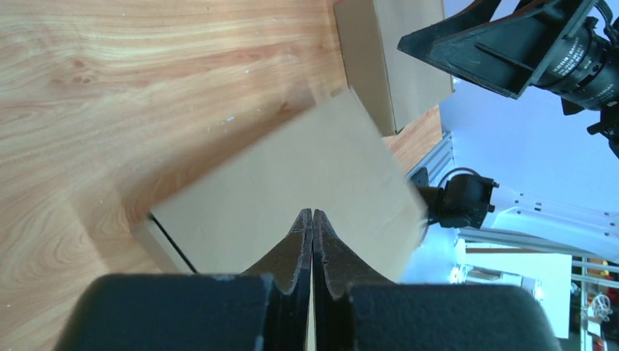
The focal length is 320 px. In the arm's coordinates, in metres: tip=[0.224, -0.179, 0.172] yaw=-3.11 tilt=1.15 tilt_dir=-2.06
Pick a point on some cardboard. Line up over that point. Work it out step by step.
Cardboard: pixel (401, 87)
Going straight down, the gripper lands at: (199, 203)
Error right in the picture: about 0.304 m
Error up in the picture: about 0.155 m
Picture right, in the arm's axes = (cos(yaw), sin(yaw)) = (cos(-3.11), sin(-3.11)) = (-1.000, -0.032)
Picture up, in the arm's axes = (-sin(yaw), cos(yaw)) = (0.032, -1.000)
Move = error right * picture right + error up * picture up = 0.304 * (-1.000, -0.032) + 0.155 * (0.032, -1.000) = (-0.299, -0.165) m
Target = tip + move = (0.224, -0.179) + (-0.299, -0.165) = (-0.075, -0.344) m
Distance to move = sqrt((-0.299)^2 + (-0.165)^2) = 0.342 m
Already lined up (within 0.02 m)? 0.342 >= 0.02, so no
